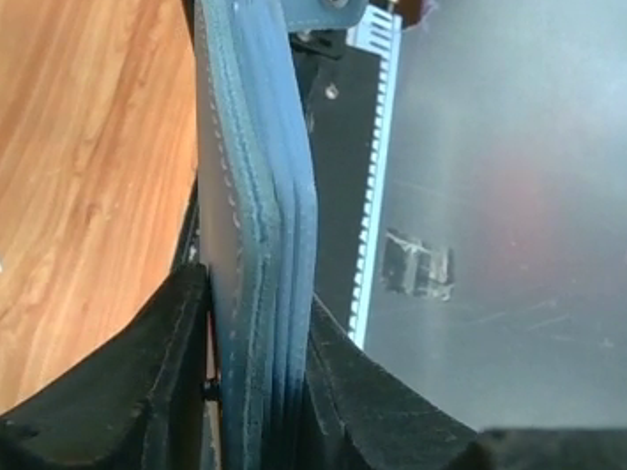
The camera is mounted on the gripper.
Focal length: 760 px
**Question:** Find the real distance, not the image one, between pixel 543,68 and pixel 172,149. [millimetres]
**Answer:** 363 millimeters.

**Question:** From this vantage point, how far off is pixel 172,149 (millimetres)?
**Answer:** 510 millimeters.

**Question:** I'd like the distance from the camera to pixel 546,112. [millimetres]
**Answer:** 676 millimeters.

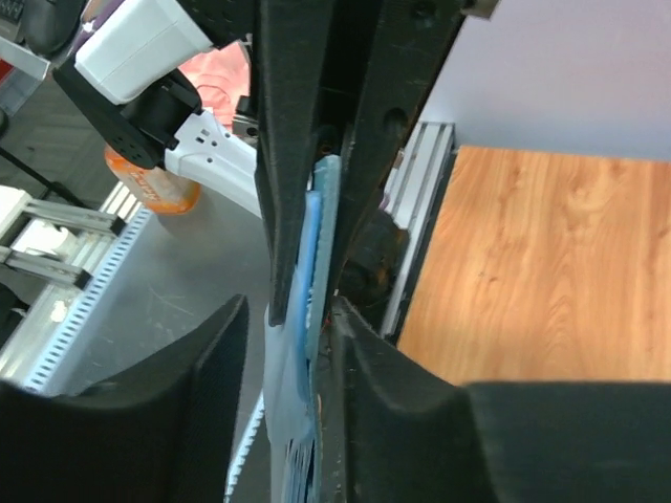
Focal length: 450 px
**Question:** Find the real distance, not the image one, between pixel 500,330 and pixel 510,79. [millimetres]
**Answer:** 338 millimeters.

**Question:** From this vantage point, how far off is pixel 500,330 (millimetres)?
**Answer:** 530 millimeters.

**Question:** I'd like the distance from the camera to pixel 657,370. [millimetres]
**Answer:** 472 millimeters.

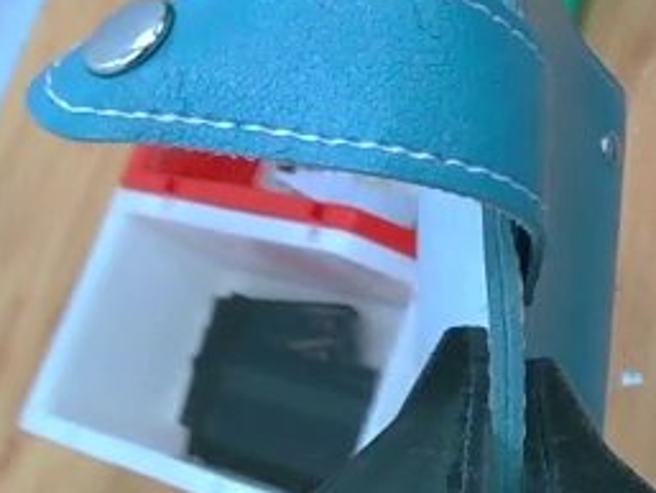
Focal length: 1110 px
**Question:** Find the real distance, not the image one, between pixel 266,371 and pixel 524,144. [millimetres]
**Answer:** 436 millimeters.

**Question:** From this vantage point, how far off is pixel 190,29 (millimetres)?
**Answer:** 107 millimeters.

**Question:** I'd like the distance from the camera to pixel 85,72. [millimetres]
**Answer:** 108 millimeters.

